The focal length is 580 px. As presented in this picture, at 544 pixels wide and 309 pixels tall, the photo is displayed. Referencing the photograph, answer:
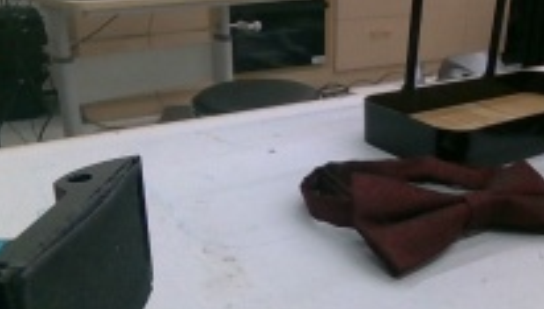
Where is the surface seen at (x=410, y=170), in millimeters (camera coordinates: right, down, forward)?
(80, 9, 323)

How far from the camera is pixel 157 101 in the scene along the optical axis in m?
2.571

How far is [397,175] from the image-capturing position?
324mm

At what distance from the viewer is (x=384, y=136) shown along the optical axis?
1.264ft

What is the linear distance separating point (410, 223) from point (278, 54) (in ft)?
8.962

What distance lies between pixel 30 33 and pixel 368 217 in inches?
94.29

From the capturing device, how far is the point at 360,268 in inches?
9.89

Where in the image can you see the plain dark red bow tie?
[450,207]

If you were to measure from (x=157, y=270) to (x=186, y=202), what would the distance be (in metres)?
0.069

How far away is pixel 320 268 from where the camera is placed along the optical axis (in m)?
0.252

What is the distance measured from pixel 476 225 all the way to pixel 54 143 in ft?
0.968

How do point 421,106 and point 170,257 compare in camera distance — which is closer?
point 170,257

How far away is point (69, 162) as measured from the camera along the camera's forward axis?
1.265ft

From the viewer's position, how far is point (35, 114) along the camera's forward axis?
2488 mm

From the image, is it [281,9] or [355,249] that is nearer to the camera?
[355,249]

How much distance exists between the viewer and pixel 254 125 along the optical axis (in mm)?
449

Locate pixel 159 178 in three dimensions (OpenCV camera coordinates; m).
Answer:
(-0.067, 0.015, 0.356)

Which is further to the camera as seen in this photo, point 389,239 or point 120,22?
point 120,22
